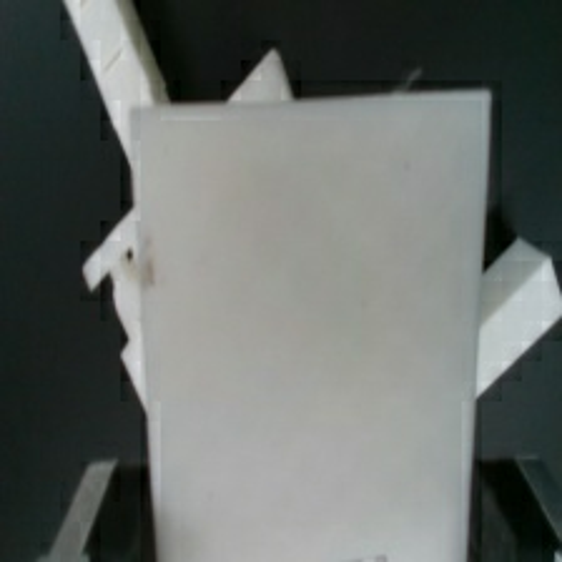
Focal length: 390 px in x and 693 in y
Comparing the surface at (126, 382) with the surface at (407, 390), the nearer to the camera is the surface at (407, 390).
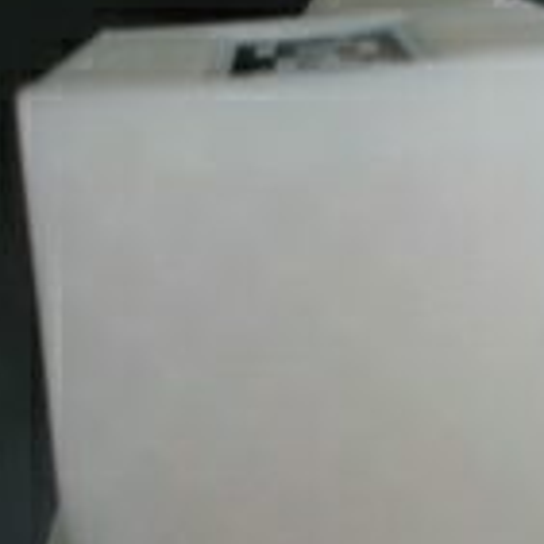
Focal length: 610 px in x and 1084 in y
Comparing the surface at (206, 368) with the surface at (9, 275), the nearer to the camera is the surface at (206, 368).
